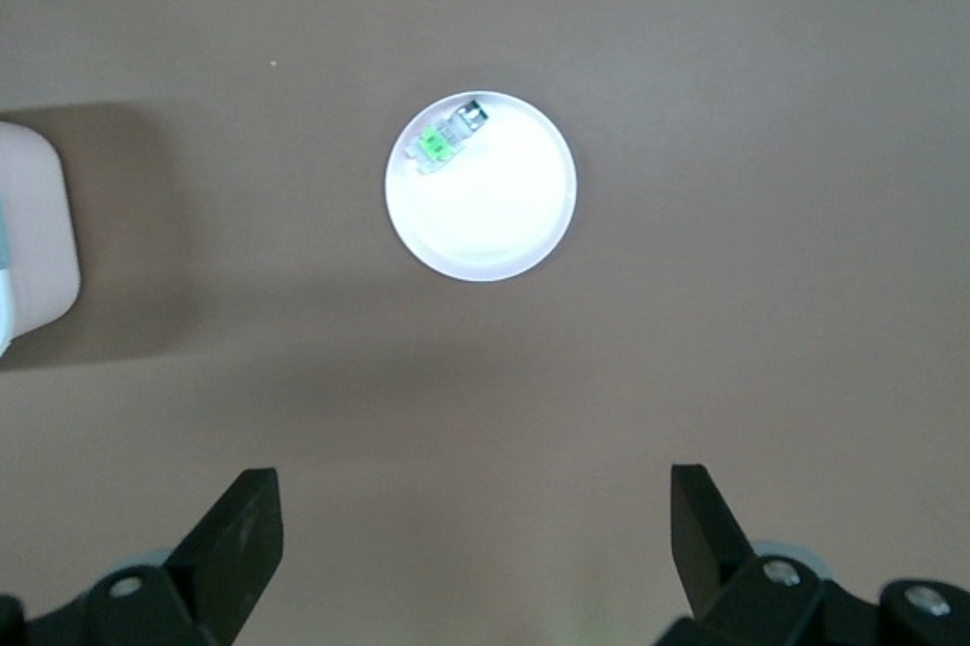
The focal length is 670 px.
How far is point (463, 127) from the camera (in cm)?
63.2
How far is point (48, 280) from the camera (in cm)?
60.2
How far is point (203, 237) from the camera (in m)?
0.668
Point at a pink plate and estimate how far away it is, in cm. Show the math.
Pixel: (501, 209)
Endpoints: (413, 254), (549, 118)
Apparent size = √((549 − 413)² + (254 − 118)²) = 192 px
Real size ≈ 18.9 cm
Depth = focal length × real size / apparent size = 670 × 18.9 / 192 = 66.0 cm
